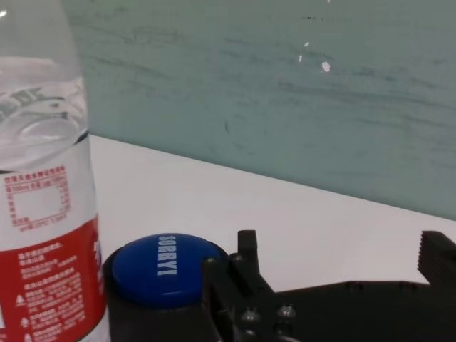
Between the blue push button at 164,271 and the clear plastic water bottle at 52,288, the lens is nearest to the clear plastic water bottle.
